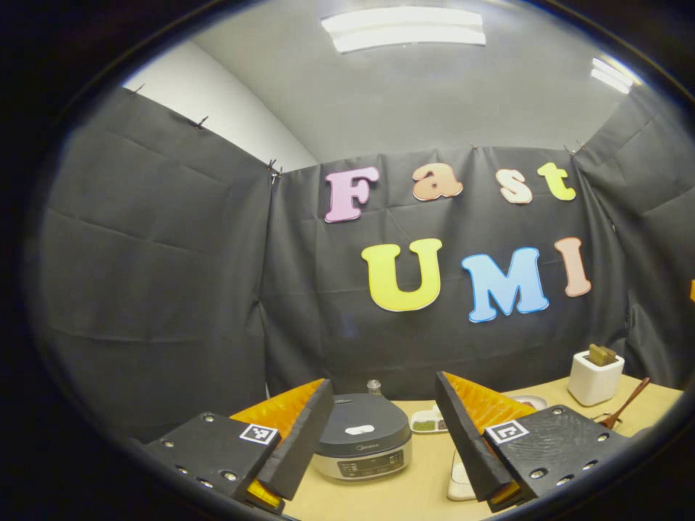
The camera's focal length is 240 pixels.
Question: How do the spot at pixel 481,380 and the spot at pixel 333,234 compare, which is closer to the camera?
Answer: The spot at pixel 481,380.

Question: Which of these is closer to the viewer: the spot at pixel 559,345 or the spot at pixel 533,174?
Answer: The spot at pixel 559,345.

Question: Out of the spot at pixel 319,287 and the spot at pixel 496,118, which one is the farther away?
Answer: The spot at pixel 496,118.

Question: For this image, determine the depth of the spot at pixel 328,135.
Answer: 2746 mm.

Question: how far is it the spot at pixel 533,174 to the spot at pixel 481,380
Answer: 1199 mm.

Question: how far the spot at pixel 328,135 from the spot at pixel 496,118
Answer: 2213 mm.

